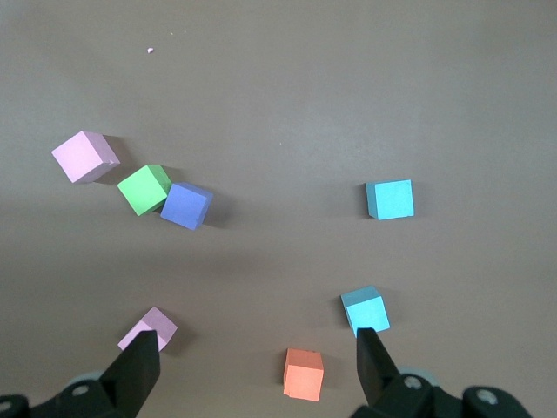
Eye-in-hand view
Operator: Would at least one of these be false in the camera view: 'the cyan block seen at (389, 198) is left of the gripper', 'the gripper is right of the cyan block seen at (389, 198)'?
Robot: Yes
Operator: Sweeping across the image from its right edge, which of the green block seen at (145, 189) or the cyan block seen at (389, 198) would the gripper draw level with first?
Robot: The cyan block
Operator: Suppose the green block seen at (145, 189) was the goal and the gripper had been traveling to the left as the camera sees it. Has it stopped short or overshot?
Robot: Stopped short
